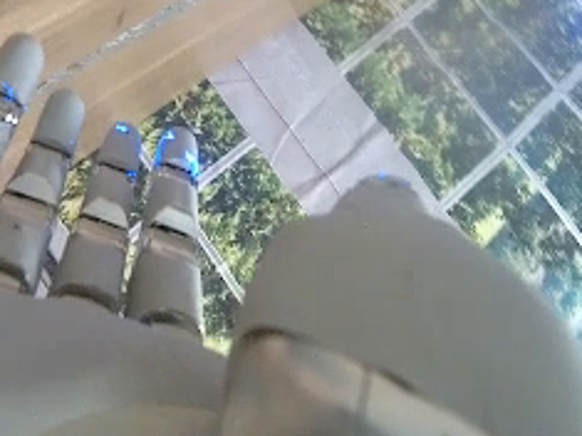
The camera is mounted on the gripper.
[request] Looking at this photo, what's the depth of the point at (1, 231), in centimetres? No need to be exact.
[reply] 9 cm
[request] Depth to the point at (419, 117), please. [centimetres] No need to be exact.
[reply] 73 cm
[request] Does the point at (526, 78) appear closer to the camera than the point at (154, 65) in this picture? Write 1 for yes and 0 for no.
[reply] 0
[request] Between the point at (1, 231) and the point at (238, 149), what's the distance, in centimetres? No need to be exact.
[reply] 53 cm
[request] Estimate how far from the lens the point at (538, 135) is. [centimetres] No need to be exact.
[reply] 79 cm
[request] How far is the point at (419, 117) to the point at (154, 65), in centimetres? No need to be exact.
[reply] 40 cm
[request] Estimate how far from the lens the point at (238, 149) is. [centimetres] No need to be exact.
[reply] 62 cm
